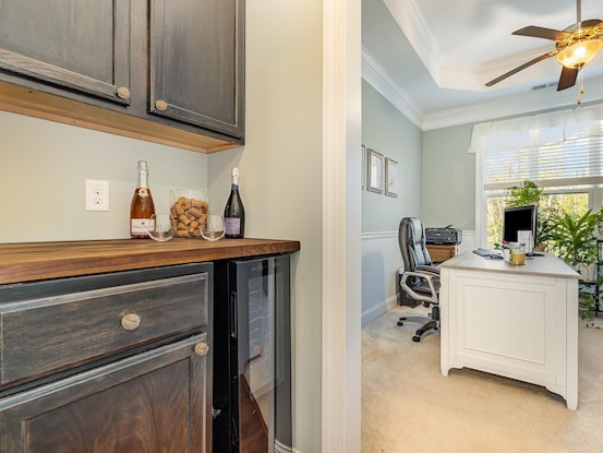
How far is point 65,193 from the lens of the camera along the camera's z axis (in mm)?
1138

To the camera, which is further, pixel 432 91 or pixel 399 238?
pixel 432 91

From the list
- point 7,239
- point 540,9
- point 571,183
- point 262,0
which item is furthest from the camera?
point 571,183

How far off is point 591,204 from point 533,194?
69cm

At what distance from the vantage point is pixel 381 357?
231 centimetres

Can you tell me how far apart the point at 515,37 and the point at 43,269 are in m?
4.17

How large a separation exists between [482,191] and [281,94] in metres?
3.97

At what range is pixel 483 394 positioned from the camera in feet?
5.81

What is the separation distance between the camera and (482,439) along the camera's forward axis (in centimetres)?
139

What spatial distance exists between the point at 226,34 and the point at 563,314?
2246 mm

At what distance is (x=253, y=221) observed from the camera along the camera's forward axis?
133 cm

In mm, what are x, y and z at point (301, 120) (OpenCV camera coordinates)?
(4, -416, 1175)

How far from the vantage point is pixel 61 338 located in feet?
2.11

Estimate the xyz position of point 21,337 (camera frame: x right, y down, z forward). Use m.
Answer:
(-0.53, 0.21, 0.60)

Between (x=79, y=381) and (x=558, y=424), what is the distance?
2124 mm

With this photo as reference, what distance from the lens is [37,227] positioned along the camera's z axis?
1.08 m

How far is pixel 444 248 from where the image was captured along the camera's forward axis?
379 cm

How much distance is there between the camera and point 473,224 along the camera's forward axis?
4190 mm

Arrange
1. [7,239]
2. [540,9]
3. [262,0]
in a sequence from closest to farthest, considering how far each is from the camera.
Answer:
1. [7,239]
2. [262,0]
3. [540,9]

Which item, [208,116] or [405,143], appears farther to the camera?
[405,143]

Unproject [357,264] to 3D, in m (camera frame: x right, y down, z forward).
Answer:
(0.22, 0.15, 1.14)

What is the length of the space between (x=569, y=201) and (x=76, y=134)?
4940 mm

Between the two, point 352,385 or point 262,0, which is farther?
point 262,0
